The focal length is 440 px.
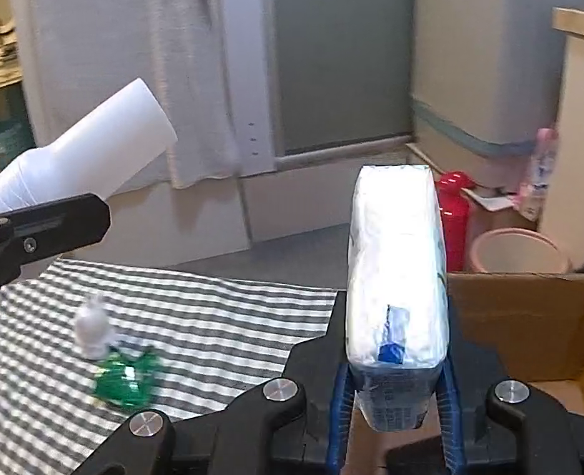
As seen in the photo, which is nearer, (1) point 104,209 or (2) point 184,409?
(1) point 104,209

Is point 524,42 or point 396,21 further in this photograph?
point 396,21

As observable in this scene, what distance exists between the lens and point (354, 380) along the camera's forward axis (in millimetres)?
90

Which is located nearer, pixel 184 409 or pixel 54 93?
pixel 184 409

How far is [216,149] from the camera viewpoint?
1.271m

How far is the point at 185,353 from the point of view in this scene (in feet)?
1.494

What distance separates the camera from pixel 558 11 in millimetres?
728

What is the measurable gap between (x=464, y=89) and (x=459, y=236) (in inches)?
15.07

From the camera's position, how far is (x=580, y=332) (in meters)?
0.347

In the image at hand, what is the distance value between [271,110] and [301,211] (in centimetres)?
36.7

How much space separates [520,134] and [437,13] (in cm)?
41.3

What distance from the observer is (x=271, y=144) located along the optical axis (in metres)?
1.379

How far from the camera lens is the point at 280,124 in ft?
4.470

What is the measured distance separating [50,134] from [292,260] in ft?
2.817

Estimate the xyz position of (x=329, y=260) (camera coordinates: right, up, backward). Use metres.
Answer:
(0.118, -0.072, -1.420)

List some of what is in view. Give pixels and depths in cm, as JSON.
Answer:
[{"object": "small white bottle", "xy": [94, 325], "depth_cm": 44.4}, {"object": "green wrapper", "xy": [127, 375], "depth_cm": 40.7}, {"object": "pink bin", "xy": [511, 252], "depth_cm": 100.6}, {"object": "tissue pack", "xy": [394, 269], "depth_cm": 8.9}]

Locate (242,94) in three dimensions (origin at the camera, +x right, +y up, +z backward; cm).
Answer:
(-15.9, 41.8, -127.3)

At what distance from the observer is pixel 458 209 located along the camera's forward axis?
40.99 inches
